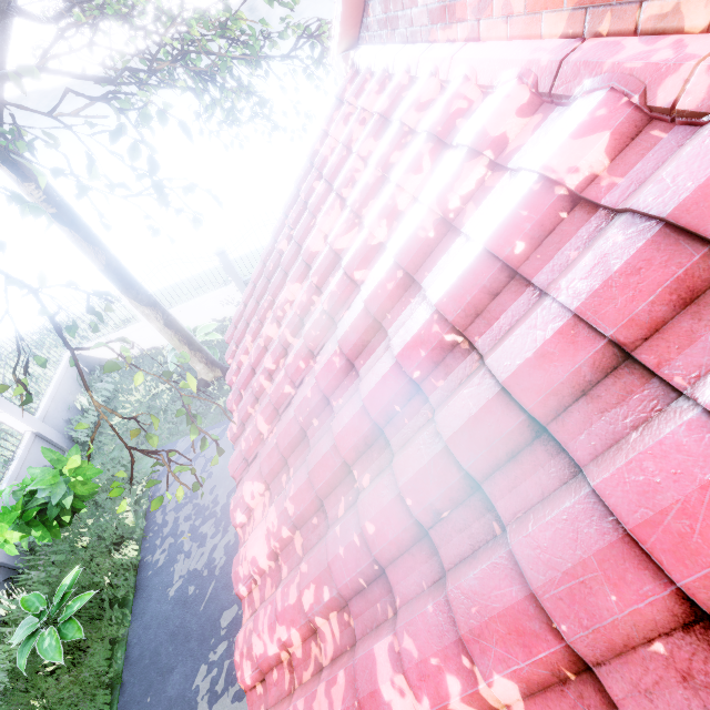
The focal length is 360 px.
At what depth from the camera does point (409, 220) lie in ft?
8.39

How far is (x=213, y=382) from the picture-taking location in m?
10.9

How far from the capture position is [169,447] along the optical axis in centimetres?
959

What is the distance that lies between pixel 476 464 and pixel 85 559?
9894mm

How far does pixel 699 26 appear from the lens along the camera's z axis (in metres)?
1.34

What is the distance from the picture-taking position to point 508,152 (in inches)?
79.9

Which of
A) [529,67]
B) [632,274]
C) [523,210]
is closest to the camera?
[632,274]

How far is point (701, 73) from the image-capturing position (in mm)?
1274

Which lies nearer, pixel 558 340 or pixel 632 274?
pixel 632 274

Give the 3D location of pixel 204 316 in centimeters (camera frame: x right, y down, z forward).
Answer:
(-543, -138, 1283)

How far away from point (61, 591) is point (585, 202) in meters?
9.92

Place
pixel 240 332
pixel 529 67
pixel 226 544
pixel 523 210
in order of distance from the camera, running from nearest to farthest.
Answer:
pixel 523 210 → pixel 529 67 → pixel 240 332 → pixel 226 544

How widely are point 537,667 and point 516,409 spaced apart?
0.91m

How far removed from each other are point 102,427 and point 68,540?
372cm

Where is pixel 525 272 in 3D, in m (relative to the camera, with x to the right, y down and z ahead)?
(0.83, -0.40, 1.74)

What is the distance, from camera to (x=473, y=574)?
1.51m

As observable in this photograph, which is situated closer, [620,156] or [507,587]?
[507,587]

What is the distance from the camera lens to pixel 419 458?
1.89 m

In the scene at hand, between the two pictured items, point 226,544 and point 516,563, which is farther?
point 226,544

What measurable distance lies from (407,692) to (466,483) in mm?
985

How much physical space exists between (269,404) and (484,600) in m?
2.90

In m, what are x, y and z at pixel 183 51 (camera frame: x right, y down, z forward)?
(-2.49, -4.41, 5.16)

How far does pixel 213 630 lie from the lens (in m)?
6.27
